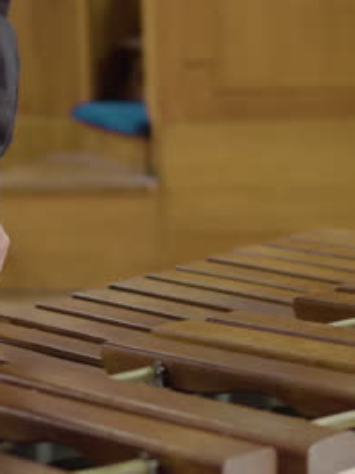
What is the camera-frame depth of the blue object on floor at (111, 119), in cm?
447.6
